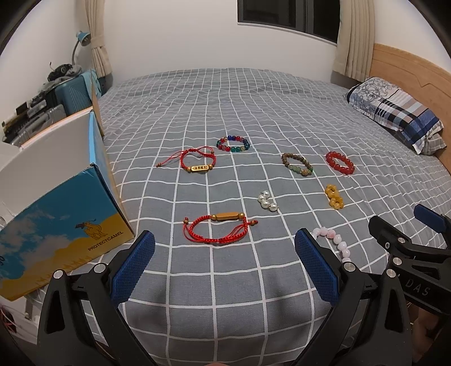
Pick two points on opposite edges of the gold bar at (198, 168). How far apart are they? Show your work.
Real span ≈ 3.0 cm
Edges: (191, 169), (208, 167)
Span in the image = √((208 − 191)² + (169 − 167)²) = 17 px
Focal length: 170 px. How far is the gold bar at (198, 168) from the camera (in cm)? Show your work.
Depth = focal length × real span / span in the image = 170 × 3.0 / 17 = 30.0 cm
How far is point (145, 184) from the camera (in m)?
0.258
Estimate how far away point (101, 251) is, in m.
0.165
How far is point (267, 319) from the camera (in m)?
0.124
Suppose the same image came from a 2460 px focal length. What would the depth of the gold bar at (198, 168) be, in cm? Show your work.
Depth = focal length × real span / span in the image = 2460 × 3.0 / 17 = 434.1 cm
